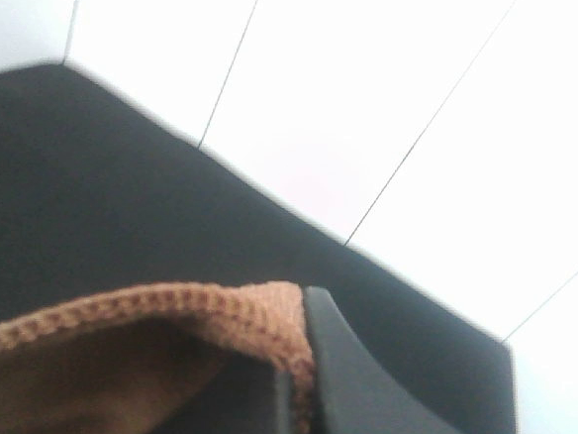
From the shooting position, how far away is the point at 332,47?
732 mm

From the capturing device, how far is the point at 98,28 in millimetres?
868

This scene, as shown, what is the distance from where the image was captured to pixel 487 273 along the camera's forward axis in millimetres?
833

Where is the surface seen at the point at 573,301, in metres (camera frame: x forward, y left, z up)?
(0.802, -0.457, -0.135)

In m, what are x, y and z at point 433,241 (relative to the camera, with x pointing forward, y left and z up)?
(0.837, -0.243, -0.041)

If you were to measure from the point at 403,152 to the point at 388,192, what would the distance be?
78 mm

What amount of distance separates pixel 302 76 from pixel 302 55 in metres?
0.032

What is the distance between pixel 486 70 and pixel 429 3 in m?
0.121

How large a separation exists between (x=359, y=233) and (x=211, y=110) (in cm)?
34.0

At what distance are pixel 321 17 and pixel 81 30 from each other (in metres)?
0.450

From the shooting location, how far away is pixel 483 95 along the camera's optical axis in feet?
2.278

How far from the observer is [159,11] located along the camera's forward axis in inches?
31.90

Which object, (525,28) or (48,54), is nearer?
(525,28)

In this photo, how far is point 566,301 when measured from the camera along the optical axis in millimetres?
806

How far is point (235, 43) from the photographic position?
2.602ft

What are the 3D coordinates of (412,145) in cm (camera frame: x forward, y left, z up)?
(76.6, -19.2, 11.2)

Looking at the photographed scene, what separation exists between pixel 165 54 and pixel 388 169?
1.398 ft

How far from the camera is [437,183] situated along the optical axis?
783 millimetres

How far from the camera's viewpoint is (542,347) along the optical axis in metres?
0.863
